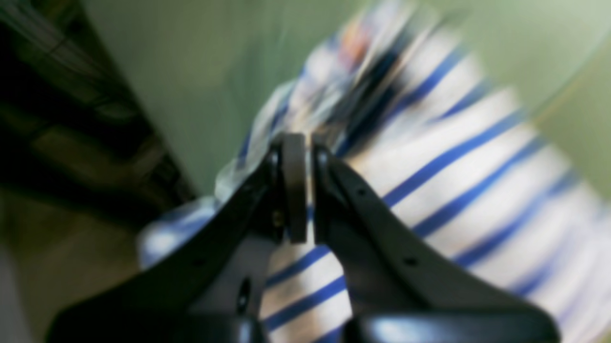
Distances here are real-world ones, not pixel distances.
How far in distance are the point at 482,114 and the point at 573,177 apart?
0.239 ft

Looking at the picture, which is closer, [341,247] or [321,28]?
[341,247]

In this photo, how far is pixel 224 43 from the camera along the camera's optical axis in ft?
0.802

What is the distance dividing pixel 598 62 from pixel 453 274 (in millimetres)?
253

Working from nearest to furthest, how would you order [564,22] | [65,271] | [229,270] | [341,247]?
[229,270] < [341,247] < [564,22] < [65,271]

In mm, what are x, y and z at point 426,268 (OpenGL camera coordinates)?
(26, -21, -56)

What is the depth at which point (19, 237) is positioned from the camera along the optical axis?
3.565 feet

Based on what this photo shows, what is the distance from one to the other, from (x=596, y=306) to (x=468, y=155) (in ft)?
0.381

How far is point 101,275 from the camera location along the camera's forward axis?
1011 mm

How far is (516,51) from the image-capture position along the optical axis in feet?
0.658

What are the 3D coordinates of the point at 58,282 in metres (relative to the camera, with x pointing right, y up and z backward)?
(-0.987, -0.441, -1.028)

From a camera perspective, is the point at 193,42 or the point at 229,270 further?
the point at 193,42

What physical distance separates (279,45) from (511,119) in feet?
0.640

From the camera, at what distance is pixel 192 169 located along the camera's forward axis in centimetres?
22.7

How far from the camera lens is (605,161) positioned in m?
0.177

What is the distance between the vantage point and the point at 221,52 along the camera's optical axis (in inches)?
9.56

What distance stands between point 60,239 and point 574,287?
150.1 cm

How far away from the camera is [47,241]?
1.070m

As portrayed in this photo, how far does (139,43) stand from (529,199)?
36.0 centimetres

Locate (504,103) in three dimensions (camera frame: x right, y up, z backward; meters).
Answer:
(0.148, 0.051, -0.194)

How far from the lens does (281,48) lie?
0.769ft

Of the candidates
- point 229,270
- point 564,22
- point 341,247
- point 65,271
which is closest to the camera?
point 229,270

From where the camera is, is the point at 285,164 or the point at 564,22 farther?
the point at 564,22
